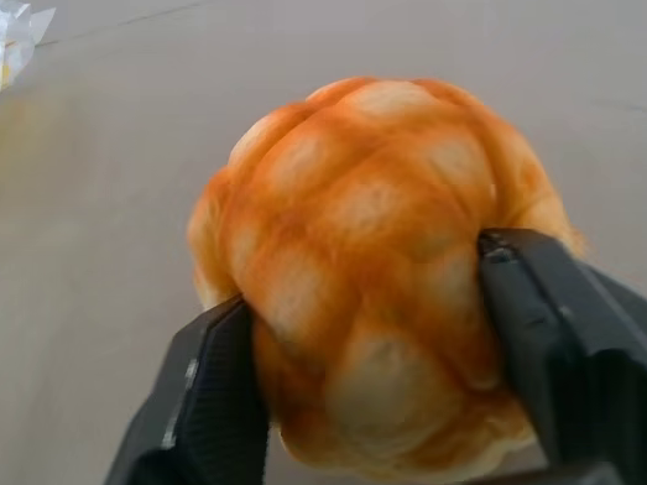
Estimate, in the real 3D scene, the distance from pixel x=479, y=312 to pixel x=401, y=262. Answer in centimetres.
1.6 centimetres

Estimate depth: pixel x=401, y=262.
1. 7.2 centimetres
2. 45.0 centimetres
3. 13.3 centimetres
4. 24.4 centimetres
1

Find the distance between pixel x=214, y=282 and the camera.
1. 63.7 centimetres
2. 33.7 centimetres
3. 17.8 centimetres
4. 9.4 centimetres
4

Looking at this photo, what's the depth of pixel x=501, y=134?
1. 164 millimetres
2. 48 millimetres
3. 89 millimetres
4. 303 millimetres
3

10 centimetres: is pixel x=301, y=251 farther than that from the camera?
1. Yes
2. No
2

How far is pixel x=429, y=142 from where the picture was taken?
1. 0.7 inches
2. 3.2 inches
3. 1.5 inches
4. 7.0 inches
2

